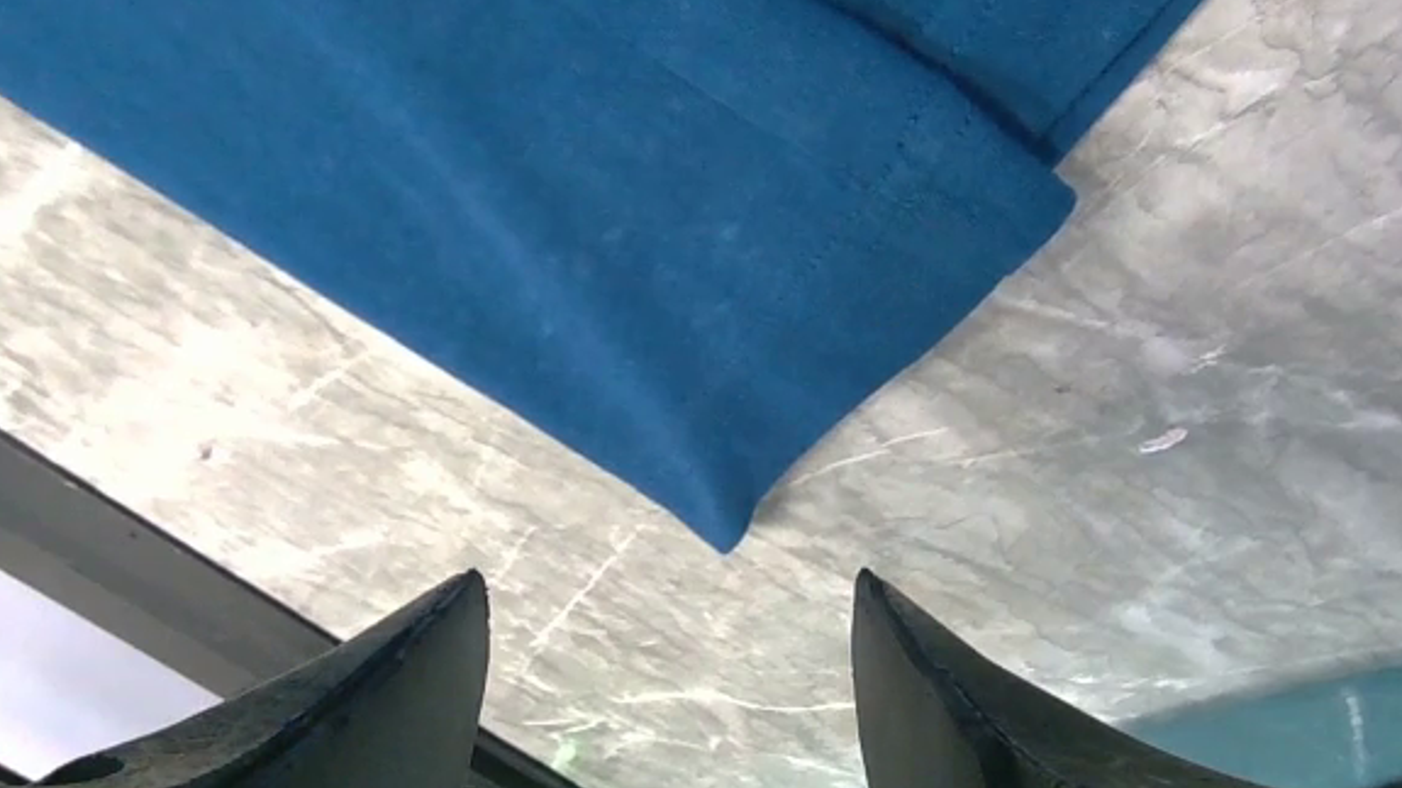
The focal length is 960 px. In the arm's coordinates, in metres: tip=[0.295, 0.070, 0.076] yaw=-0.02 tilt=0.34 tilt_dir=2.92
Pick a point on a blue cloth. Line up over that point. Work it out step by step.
Blue cloth: pixel (559, 135)
Where the gripper would land: (773, 361)
Gap right in the image ≈ -0.041 m
Gap up in the image ≈ 0.040 m
Image right, in the arm's axes = (cos(yaw), sin(yaw)) = (cos(-0.02), sin(-0.02)) = (1.000, -0.020)
Image up, in the arm's axes = (-sin(yaw), cos(yaw)) = (0.020, 1.000)
Move = gap right × image right + gap up × image up = -0.041 × (1.000, -0.020) + 0.040 × (0.020, 1.000) = (-0.040, 0.041) m
New position = tip + move = (0.295, 0.070) + (-0.040, 0.041) = (0.255, 0.111) m
Distance to move = √((-0.040)² + 0.041²) = 0.057 m
Lined up to begin with (within 0.02 m)? 0.057 ≥ 0.02, so no
